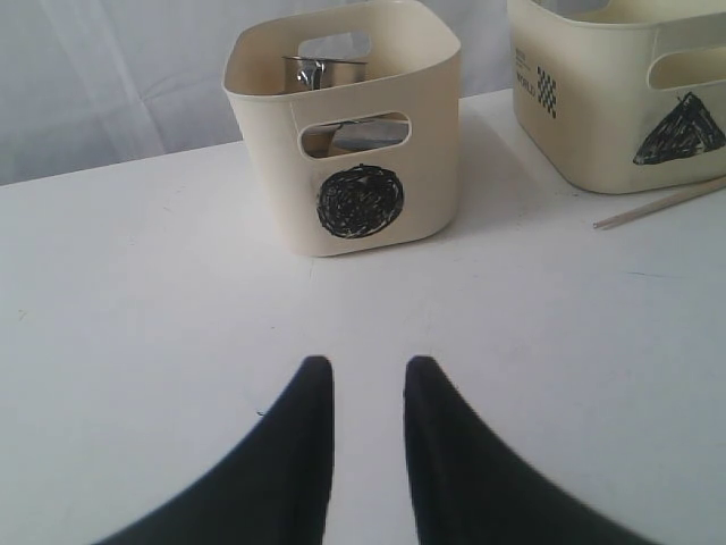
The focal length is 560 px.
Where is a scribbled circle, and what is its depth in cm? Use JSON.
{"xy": [361, 198], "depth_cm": 43.3}
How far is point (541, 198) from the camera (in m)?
0.506
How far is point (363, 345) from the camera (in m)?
0.383
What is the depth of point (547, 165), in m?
0.554
